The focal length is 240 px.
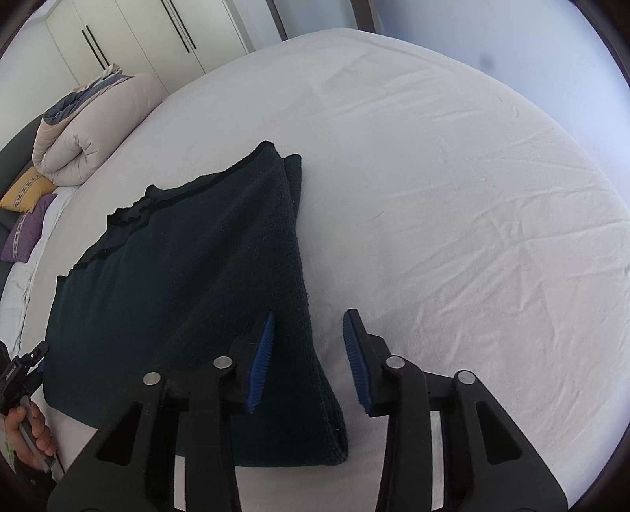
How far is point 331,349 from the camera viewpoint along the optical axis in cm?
16.9

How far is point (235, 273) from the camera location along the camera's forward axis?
0.610ft

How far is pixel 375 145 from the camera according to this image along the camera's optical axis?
272 millimetres

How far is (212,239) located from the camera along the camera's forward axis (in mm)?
222

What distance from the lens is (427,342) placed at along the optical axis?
0.496ft

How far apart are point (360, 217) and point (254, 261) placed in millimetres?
105

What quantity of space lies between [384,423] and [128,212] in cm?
46.7

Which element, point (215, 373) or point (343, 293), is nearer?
point (215, 373)

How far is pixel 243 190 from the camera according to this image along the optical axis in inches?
9.79

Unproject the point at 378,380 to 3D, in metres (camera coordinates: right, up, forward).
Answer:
(0.024, -0.042, 0.072)

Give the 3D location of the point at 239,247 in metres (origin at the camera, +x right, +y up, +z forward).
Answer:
(-0.058, 0.007, 0.204)

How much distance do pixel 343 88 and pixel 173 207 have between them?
1.235 feet

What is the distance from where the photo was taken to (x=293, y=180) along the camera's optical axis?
252 millimetres

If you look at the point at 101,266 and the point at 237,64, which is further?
the point at 237,64

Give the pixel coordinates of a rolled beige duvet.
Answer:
(79, 138)

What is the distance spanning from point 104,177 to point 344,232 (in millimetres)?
897

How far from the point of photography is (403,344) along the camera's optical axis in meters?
0.157

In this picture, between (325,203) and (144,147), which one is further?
(144,147)
